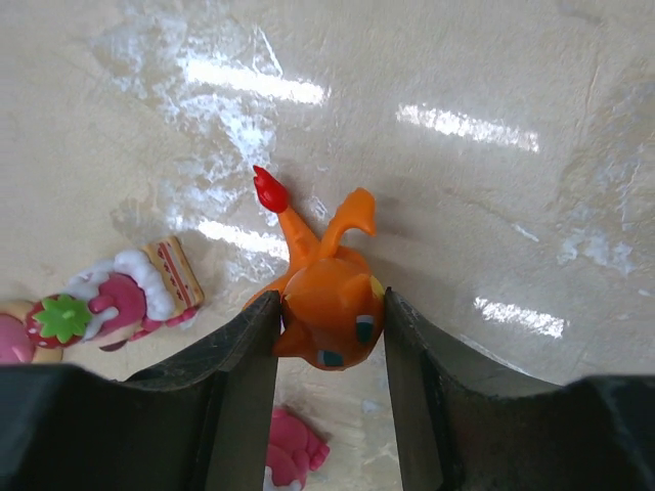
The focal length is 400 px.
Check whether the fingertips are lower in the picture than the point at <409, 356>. No.
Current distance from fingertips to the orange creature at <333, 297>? The gap is 1.9 cm.
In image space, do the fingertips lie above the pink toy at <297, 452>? Yes.
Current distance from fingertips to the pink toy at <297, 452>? The gap is 9.0 cm.
